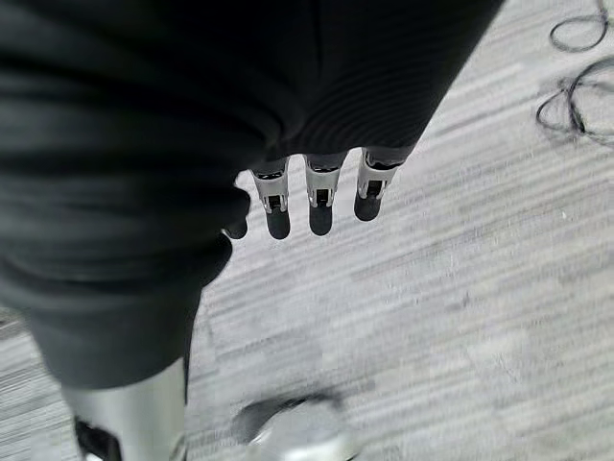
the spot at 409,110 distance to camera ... 8.5 cm.
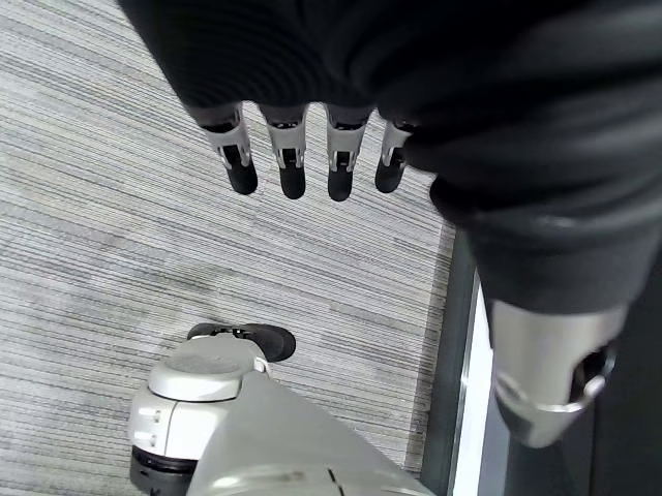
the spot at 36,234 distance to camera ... 50.3 cm.
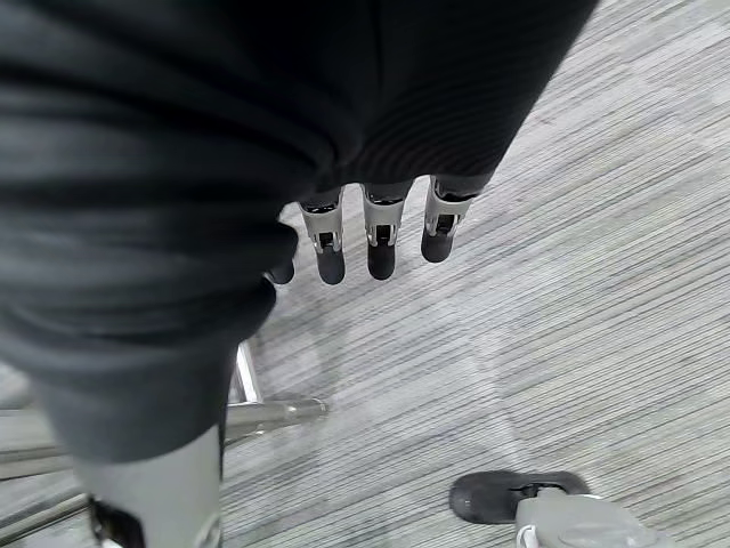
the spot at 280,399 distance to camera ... 67.0 cm.
